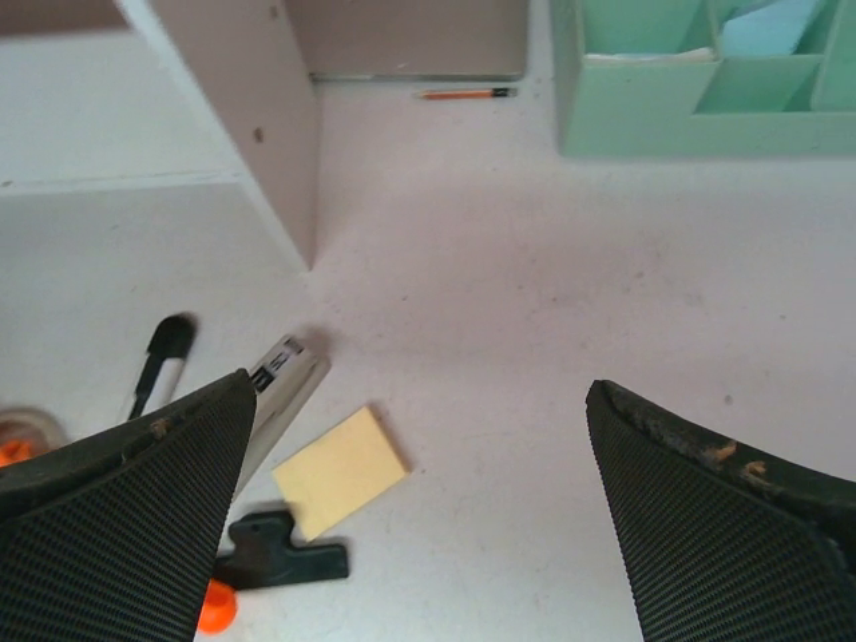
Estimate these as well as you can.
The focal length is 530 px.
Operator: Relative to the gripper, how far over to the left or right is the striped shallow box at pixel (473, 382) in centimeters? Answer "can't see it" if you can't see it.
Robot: can't see it
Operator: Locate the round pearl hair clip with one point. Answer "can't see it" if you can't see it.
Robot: can't see it
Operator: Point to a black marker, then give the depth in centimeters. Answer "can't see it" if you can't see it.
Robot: (163, 355), 36.5 cm
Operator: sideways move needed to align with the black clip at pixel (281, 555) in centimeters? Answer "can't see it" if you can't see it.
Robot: left 8.6
